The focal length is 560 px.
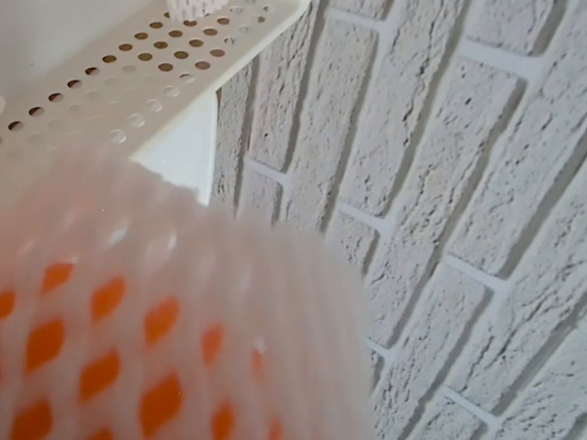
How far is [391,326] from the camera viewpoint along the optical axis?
2.020 ft

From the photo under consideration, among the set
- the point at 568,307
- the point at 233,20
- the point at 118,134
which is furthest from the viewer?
the point at 568,307

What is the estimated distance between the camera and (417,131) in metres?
0.489

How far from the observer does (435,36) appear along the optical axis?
0.443m

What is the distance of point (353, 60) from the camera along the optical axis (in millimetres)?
476

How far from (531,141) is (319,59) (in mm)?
151

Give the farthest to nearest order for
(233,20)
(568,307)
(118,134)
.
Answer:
1. (568,307)
2. (233,20)
3. (118,134)

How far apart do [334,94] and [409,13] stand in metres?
0.087

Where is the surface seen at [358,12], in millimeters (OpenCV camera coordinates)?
(45, -147, 452)

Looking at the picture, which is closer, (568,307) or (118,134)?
(118,134)

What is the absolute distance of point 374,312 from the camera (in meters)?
0.619

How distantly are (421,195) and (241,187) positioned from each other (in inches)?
6.84

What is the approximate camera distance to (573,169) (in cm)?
45.8

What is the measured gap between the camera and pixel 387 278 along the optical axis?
0.586 meters

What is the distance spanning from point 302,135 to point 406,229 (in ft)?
0.368

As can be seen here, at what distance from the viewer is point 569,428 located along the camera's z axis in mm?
584

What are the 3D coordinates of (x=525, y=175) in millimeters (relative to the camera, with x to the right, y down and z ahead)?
(149, -33, 475)

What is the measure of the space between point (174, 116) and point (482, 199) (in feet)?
0.942

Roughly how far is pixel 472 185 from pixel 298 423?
43.7 cm

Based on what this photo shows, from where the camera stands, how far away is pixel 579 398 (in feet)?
1.843

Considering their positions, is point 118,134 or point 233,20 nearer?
point 118,134

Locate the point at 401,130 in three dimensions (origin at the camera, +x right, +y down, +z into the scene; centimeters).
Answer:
(7.7, -6.8, 49.5)
